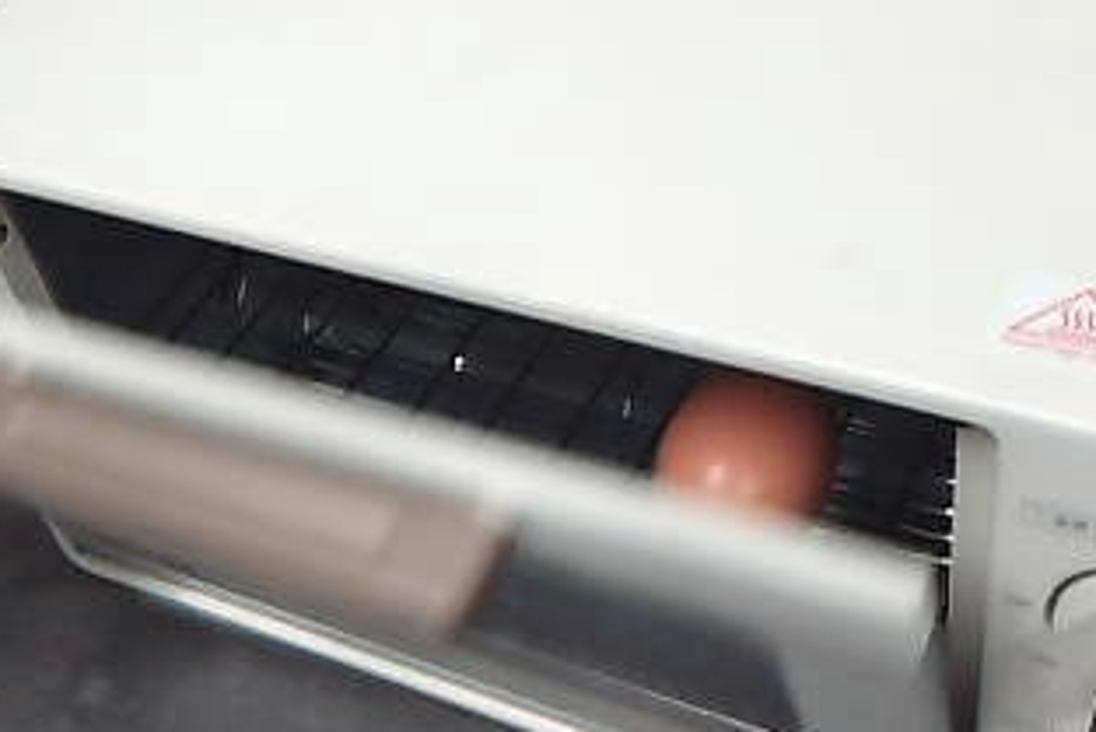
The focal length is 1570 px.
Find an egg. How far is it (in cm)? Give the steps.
Position in the image: (744, 439)
Opposite edges: (669, 421), (832, 462)
Size in pixels = sqrt((832 - 669)^2 + (462 - 421)^2) = 168 px
Physical size ≈ 4.2 cm
Distance = focal length * physical size / size in pixels = 1570 * 4.2 / 168 = 39.2 cm
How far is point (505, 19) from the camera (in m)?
0.380
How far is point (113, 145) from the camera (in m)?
0.364
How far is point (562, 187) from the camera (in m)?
0.332
